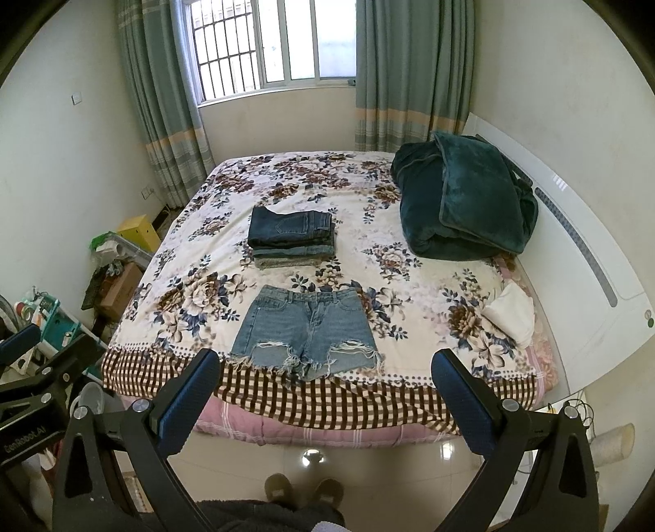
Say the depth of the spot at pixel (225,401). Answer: Approximately 644 mm.
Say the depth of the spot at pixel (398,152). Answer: Approximately 1243 mm.
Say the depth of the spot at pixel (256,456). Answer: Approximately 905 mm.
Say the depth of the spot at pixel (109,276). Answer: Approximately 1289 mm.
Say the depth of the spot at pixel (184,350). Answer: Approximately 755 mm.
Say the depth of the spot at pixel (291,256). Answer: Approximately 941 mm.
